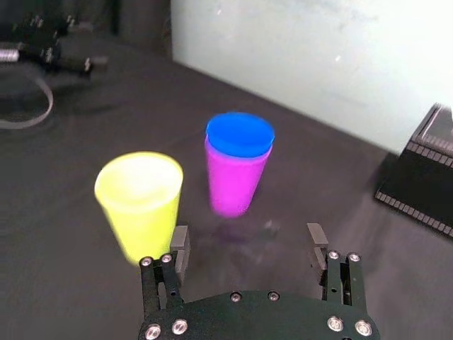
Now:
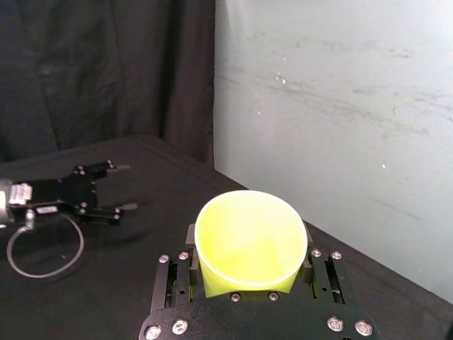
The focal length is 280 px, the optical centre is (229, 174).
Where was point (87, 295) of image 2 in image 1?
[66, 145]
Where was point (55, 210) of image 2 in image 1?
[15, 57]
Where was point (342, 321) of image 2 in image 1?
on the gripper
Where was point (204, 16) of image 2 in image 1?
out of view
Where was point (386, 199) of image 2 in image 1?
[338, 91]
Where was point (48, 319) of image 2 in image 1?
[30, 161]
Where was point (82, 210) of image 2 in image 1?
[49, 56]
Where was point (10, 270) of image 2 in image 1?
out of view
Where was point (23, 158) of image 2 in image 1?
out of view
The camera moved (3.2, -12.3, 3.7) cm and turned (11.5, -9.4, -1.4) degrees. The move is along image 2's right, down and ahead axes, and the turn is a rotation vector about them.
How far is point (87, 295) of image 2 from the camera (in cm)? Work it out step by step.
Match in image 1: (66, 145)
Lens distortion: small
Without the rotation = (66, 145) rotated by (-11.5, 9.4, 1.4) degrees = (123, 198)
Shift in y = 198 − 295 = -97 px
Pixels from centre = 198 − 174 = 24 px
Depth = (focal length × move down − pixels from centre × move ahead) / shift = (280 × (-12.3) − 24 × 3.7) / (-97) = (-3444 − 88.8) / (-97) = -3532.8 / (-97) = 36.4 cm
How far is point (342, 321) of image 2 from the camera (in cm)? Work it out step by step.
Match in image 1: it moves with the camera, so can't triangulate
Estimated depth ≈ 11.1 cm
